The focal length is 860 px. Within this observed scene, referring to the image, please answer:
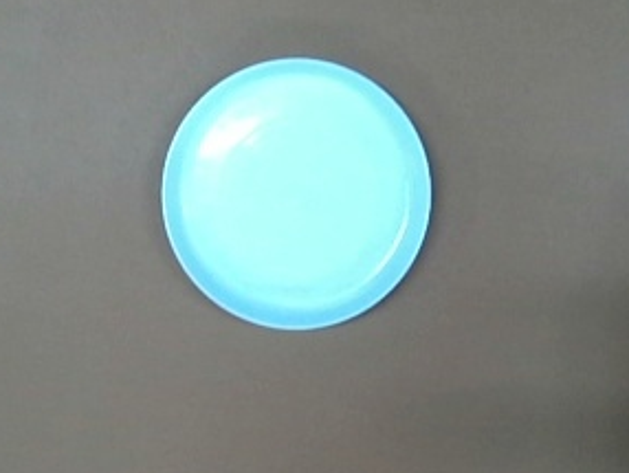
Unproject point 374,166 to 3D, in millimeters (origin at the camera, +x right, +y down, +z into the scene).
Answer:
(42, -48, 597)

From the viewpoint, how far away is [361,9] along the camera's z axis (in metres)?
0.60

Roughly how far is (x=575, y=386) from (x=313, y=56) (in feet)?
0.98

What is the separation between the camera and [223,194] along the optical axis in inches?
23.66

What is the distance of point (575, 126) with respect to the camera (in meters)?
0.60

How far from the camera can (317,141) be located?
59.8 centimetres

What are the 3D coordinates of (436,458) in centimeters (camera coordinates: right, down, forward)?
(8.9, 16.3, 61.8)

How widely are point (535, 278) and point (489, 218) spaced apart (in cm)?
5.4

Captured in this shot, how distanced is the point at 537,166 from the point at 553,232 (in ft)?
0.16

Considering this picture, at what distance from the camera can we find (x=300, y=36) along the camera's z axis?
60.3 centimetres

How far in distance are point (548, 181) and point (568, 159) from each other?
20 millimetres

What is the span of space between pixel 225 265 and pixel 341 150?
11.5 cm

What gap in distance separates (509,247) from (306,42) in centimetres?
20.2

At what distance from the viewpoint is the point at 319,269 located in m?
0.60

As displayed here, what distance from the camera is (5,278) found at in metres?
0.62

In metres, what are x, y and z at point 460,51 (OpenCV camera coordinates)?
(0.101, -0.127, 0.600)

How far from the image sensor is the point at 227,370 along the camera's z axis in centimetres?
61.8

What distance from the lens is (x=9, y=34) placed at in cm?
60.8
